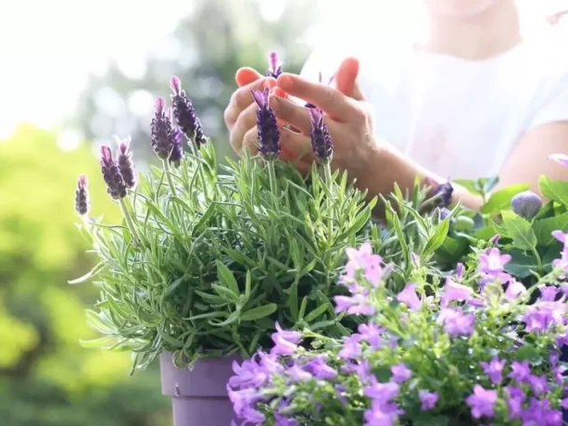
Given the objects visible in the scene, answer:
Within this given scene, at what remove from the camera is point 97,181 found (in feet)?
21.1

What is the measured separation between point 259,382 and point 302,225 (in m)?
0.14

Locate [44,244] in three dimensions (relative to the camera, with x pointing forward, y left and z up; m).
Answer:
(6.23, 2.08, -0.27)

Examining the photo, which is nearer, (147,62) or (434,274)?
(434,274)

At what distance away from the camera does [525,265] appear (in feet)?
1.83

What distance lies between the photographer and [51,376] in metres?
6.22

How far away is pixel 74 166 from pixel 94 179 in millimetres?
234

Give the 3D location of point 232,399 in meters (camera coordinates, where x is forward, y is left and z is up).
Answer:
(0.43, 0.03, -0.11)

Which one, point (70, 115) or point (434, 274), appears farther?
point (70, 115)

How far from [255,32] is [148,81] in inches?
84.4

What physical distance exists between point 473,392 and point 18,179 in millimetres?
6164

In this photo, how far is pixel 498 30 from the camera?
1238mm

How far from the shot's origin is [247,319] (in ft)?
1.66

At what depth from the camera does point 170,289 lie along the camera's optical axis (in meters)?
0.52

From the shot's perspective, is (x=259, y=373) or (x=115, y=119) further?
(x=115, y=119)

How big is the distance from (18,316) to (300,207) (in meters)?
6.46

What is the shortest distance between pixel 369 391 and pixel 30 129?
6.34m

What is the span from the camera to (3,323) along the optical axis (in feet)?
20.4

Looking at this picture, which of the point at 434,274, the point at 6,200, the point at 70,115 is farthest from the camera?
the point at 70,115

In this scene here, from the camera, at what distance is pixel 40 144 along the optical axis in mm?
6164

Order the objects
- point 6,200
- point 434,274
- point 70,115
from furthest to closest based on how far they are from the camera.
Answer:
point 70,115, point 6,200, point 434,274

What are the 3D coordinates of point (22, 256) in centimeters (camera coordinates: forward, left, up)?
(650, 237, -40)

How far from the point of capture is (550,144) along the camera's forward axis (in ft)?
3.44
